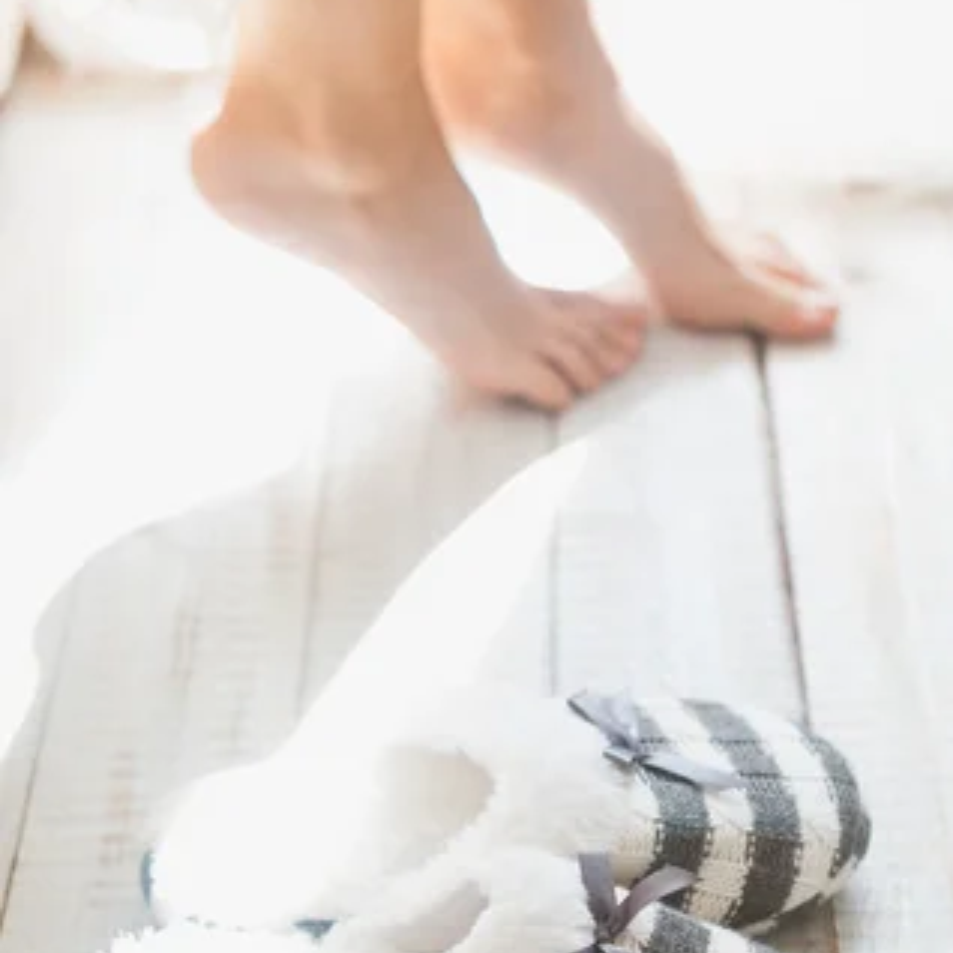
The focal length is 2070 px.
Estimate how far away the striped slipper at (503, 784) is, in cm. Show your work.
Opposite edges: (165, 825), (868, 820)
Real size across the line of sight ≈ 34.5 cm
Apparent size = √((868 - 165)² + (825 - 820)²) = 703 px
Distance = focal length · real size / apparent size = 2070 · 34.5 / 703 = 101.6 cm
